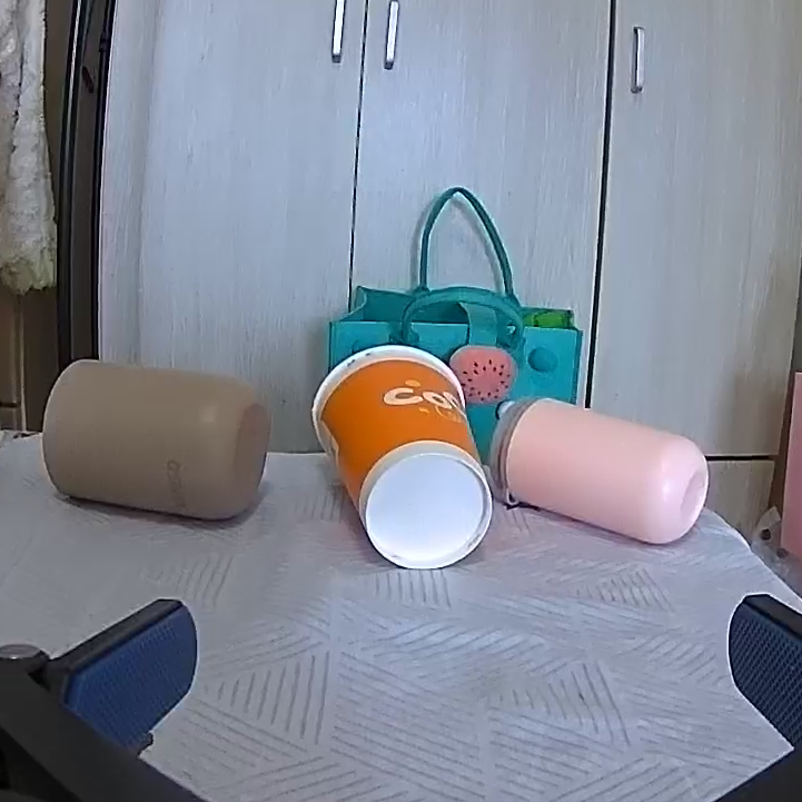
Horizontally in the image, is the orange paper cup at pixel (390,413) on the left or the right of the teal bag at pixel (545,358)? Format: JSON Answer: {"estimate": "left"}
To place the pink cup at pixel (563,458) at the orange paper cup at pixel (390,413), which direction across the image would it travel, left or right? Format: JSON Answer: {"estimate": "left"}
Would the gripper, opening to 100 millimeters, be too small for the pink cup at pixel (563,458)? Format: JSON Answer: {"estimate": false}
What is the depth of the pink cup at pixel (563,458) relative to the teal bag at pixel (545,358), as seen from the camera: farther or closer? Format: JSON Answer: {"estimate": "closer"}
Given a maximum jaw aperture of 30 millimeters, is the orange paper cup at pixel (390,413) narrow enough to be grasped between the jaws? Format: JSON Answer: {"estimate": false}
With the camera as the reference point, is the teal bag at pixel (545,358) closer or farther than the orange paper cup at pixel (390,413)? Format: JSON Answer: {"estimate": "farther"}
